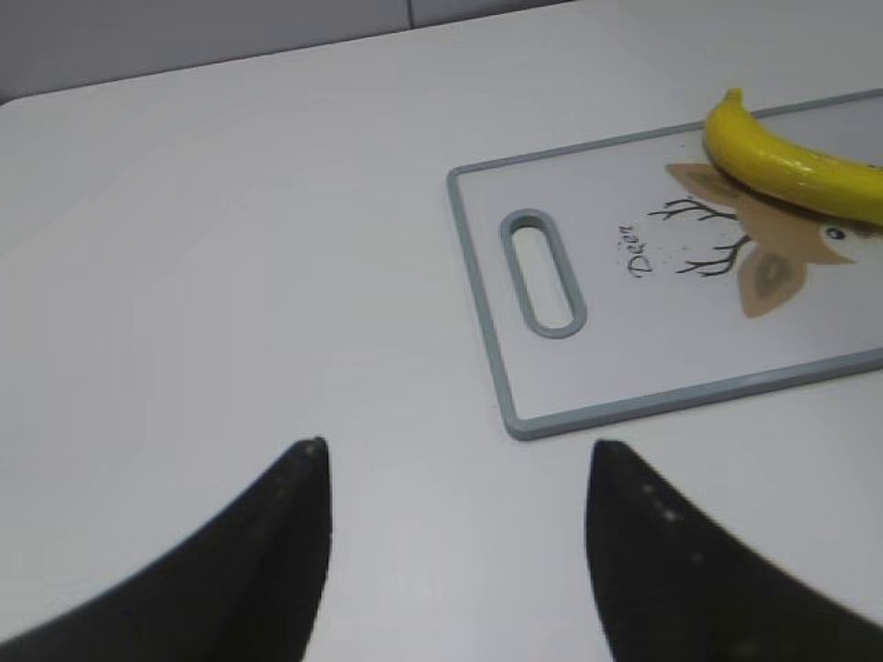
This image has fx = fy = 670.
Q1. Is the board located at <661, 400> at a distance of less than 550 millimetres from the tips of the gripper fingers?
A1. Yes.

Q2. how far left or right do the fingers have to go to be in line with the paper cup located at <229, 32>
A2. I can't find the paper cup in this picture.

